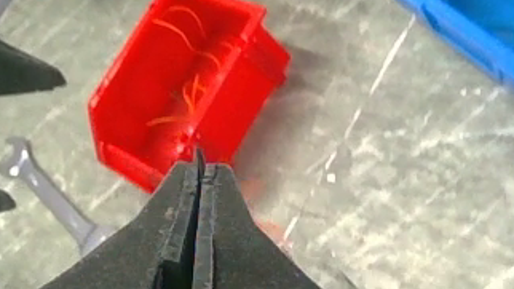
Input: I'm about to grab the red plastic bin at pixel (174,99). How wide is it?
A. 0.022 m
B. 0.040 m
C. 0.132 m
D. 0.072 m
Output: C
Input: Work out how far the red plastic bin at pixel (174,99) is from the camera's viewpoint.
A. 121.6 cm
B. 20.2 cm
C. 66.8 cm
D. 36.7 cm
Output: C
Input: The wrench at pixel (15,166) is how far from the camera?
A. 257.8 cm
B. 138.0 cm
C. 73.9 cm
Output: C
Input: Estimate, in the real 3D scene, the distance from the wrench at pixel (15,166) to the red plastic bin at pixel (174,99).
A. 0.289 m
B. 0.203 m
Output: B
